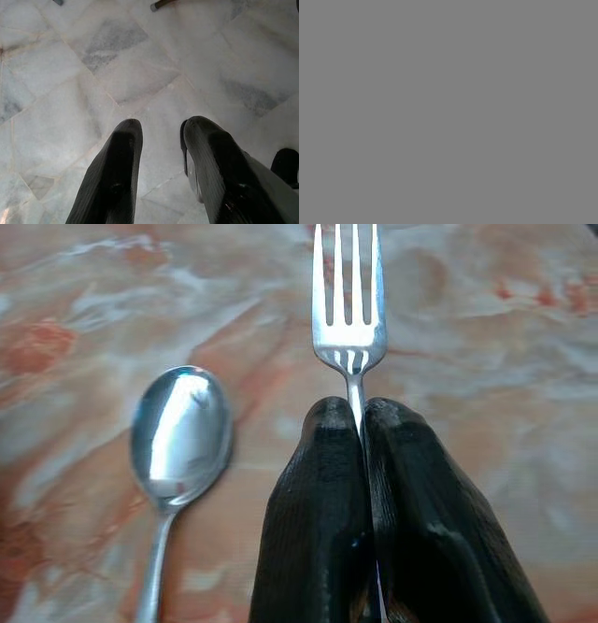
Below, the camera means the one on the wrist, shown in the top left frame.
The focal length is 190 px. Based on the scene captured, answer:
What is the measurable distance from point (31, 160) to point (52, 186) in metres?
0.130

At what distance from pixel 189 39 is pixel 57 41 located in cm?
51.4

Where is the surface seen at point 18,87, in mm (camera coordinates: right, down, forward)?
(-526, -95, 746)

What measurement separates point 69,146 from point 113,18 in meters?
0.513

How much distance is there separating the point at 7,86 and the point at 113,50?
17.94 inches

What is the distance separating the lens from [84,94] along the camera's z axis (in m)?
0.704

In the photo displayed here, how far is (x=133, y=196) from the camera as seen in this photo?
69 millimetres

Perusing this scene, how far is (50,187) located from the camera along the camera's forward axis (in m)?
0.695

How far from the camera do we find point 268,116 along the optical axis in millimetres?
623

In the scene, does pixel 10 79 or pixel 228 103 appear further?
pixel 10 79

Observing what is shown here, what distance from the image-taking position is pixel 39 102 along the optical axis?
2.383 ft

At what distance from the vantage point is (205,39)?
2.199ft

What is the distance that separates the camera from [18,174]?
71.6cm

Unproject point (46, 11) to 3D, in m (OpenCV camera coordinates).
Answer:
(-0.433, -0.414, 0.780)

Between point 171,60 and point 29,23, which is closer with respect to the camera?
point 171,60

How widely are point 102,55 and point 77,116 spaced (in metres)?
0.245

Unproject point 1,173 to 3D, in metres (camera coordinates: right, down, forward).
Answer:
(-0.576, 0.238, 0.726)

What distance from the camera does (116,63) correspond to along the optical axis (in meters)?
0.698

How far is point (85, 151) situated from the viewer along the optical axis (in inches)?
27.03

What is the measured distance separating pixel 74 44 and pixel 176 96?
17.26 inches
